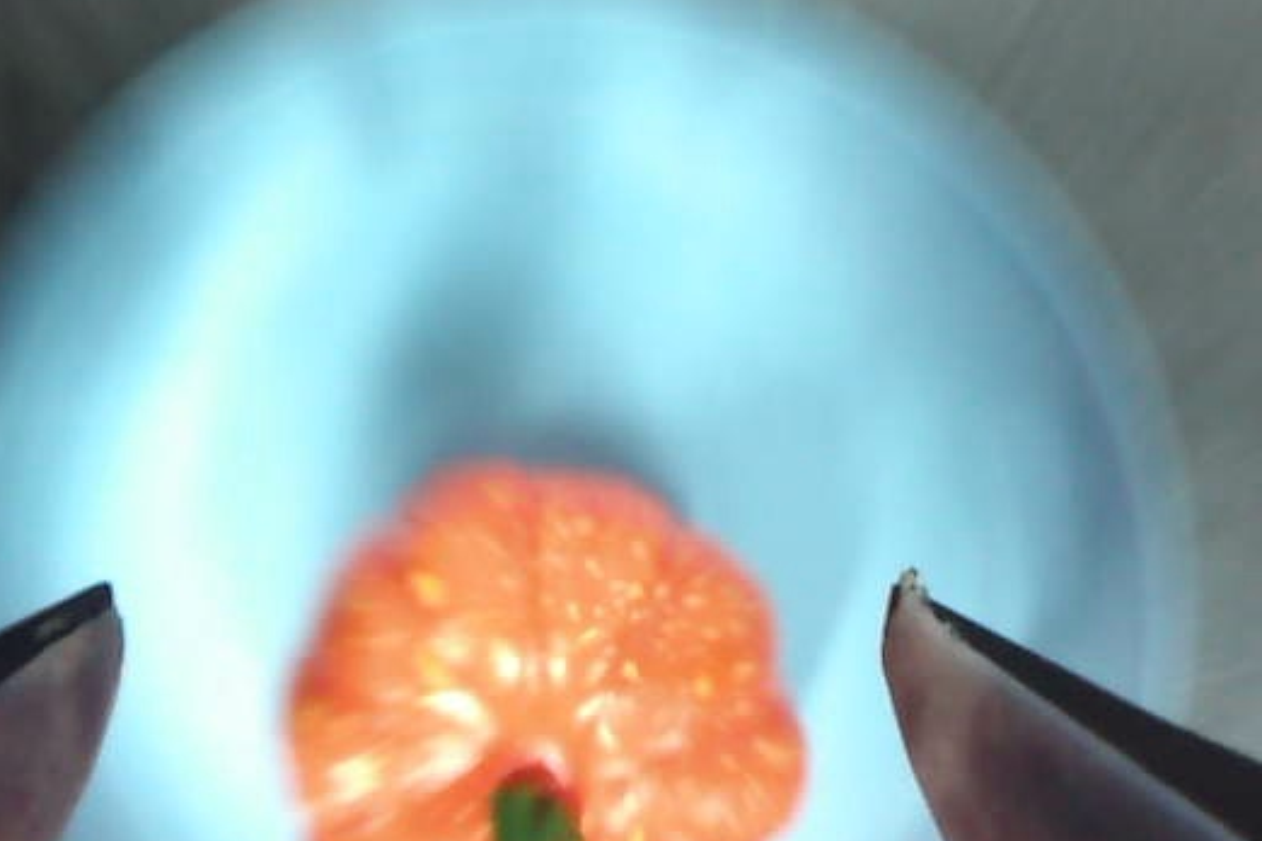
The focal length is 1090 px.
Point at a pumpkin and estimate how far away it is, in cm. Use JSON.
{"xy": [550, 721], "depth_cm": 14.6}
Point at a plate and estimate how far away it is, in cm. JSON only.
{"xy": [540, 187], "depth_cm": 20.0}
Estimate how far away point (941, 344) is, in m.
0.194
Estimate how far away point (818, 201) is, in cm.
19.3
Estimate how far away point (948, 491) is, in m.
0.197
